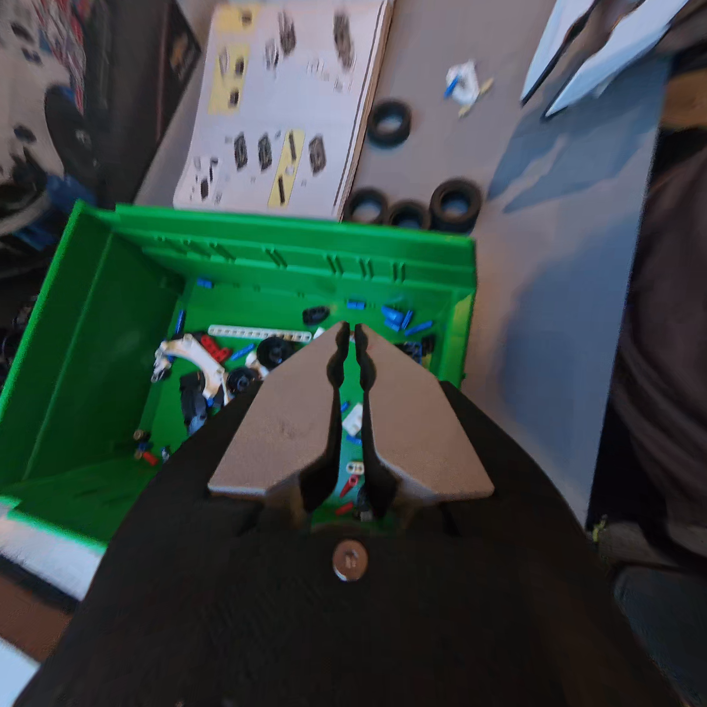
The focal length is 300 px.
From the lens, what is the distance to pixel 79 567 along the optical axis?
0.28m

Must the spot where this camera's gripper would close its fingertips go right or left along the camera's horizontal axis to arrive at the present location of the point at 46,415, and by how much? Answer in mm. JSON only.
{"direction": "left", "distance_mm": 224}

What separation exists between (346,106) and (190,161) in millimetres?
181

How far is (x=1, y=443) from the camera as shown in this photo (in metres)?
0.20

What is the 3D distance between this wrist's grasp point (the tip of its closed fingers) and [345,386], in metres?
0.12

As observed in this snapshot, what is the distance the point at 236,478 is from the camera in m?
0.07

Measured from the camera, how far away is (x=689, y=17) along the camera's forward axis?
0.23 meters

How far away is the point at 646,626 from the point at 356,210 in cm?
40.8

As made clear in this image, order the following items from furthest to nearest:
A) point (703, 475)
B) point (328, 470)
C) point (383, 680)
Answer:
point (703, 475)
point (328, 470)
point (383, 680)

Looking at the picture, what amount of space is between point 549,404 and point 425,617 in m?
0.24

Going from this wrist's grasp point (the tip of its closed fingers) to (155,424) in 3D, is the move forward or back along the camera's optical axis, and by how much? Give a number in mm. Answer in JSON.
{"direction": "forward", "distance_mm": 132}

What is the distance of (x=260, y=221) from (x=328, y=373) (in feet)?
0.45

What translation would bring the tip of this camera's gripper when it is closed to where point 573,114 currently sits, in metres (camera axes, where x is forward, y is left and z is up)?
(0.121, -0.203, 0.205)

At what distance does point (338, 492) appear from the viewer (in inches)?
9.72

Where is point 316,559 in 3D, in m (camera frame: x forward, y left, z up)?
(0.050, 0.006, -0.035)

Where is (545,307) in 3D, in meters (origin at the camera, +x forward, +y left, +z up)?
(0.249, -0.162, 0.038)

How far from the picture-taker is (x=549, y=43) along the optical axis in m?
0.19

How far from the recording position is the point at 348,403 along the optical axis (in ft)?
0.84

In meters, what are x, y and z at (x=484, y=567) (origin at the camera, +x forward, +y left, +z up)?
(0.049, -0.022, -0.035)

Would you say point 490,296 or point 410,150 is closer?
point 490,296

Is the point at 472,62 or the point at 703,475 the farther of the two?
the point at 472,62

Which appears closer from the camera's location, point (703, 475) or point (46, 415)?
point (46, 415)

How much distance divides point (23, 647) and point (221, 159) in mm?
429

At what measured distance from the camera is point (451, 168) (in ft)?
0.93

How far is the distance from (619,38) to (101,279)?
39.1 cm

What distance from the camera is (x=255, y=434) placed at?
0.252 feet

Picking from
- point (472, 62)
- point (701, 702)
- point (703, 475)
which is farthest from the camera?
point (472, 62)
